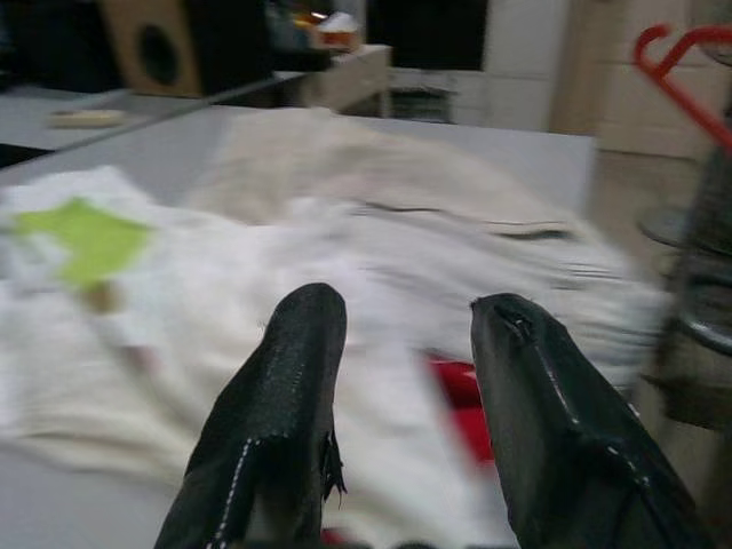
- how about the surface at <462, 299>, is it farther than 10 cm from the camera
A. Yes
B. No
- A
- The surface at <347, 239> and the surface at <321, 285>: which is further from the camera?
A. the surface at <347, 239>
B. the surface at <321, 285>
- A
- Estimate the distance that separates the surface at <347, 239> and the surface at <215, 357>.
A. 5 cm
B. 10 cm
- B
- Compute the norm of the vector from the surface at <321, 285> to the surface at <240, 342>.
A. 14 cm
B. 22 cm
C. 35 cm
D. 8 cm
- A
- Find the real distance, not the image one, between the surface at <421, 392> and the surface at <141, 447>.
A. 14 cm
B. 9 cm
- A
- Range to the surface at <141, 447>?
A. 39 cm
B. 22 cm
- B
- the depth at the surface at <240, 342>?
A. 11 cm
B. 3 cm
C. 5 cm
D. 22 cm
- D
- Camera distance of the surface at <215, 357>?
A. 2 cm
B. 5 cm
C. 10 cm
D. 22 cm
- D
